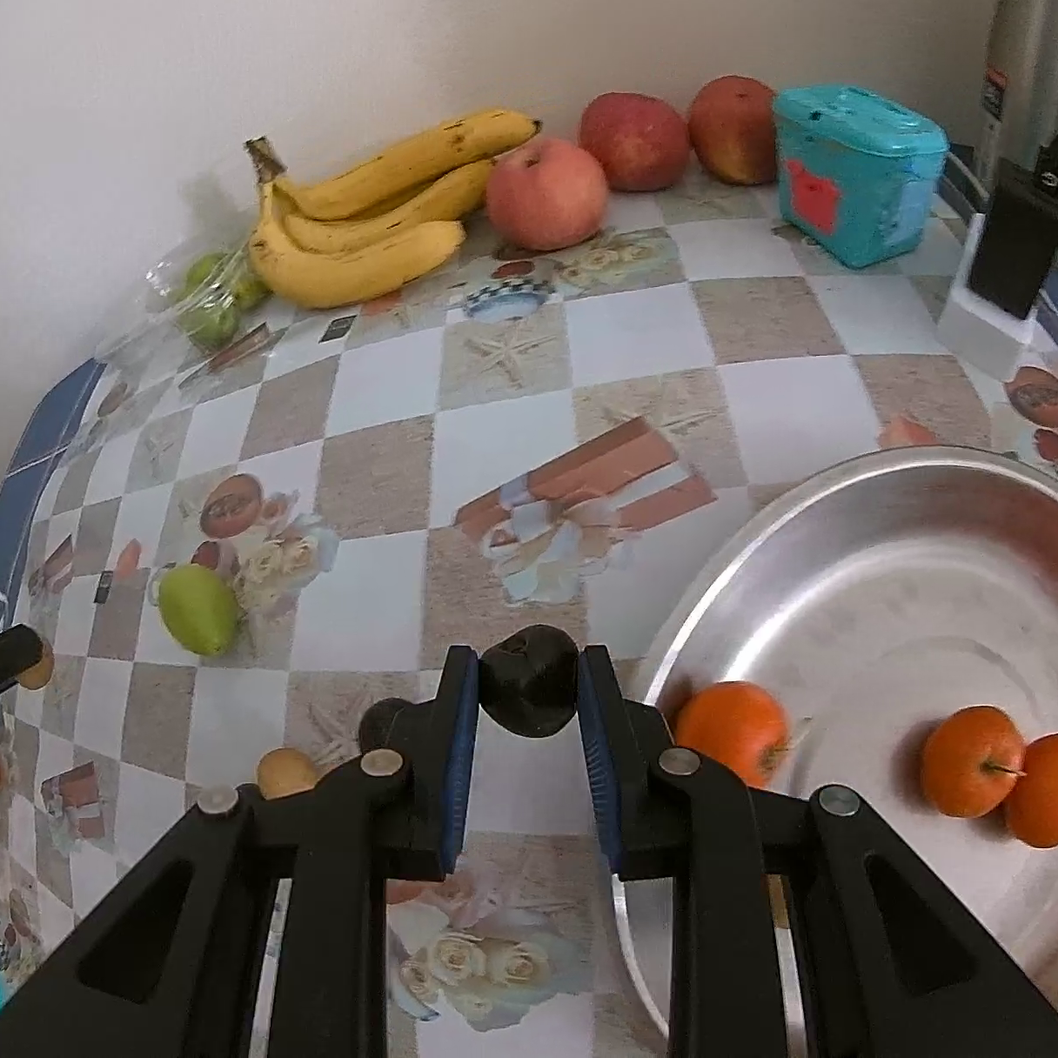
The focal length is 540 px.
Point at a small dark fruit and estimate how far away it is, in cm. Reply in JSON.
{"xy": [528, 682], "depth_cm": 12.1}
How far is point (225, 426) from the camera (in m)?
0.304
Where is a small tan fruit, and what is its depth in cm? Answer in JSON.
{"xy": [285, 773], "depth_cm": 17.4}
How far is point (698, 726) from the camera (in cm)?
13.6
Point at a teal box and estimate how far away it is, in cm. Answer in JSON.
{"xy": [855, 170], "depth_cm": 17.4}
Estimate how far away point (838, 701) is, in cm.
15.0
